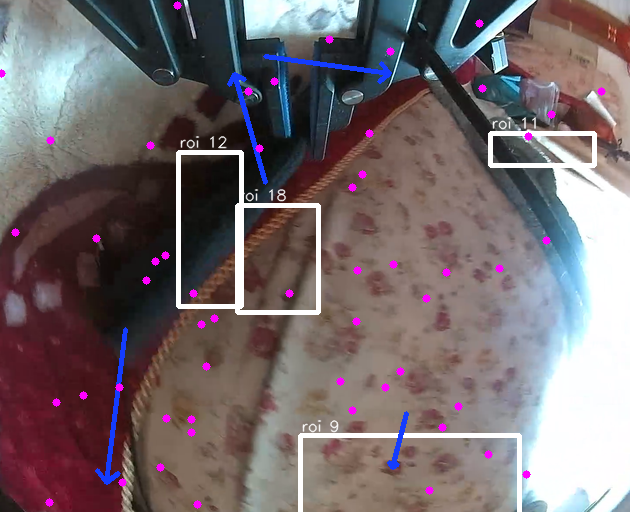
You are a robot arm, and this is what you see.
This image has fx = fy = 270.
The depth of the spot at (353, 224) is 26.3 cm.
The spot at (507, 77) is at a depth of 74.3 cm.
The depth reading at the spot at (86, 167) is 8.9 cm.
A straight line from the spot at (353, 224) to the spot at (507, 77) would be 117.0 cm long.
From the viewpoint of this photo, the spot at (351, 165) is 30.1 cm away.
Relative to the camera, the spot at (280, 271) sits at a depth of 22.1 cm.
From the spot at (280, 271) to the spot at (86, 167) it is 16.3 cm.
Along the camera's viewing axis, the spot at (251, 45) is 5.7 cm out.
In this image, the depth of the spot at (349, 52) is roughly 6.0 cm.
